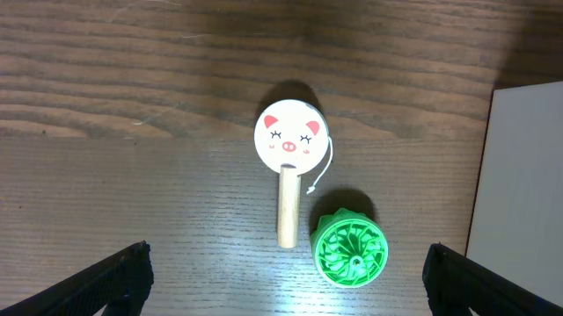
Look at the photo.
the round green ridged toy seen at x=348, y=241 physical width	5.1 centimeters
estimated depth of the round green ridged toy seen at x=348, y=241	19.0 centimeters
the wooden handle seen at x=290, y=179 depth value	19.1 centimeters
